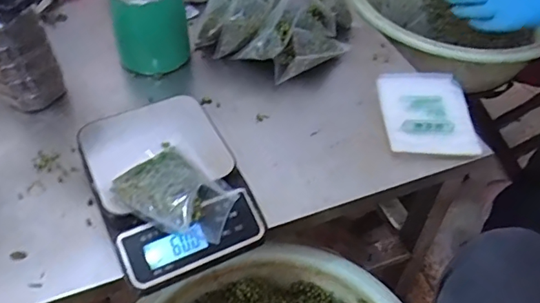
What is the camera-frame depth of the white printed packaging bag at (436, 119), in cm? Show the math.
Opposite edges: (378, 77), (481, 153)
Real span across the view ≈ 16.8 cm
Span in pixels = sqrt((481 - 378)^2 + (153 - 77)^2) = 128 px
Focal length ≈ 500 px
Distance from the camera = focal length * real span / span in pixels = 500 * 16.8 / 128 = 65.6 cm
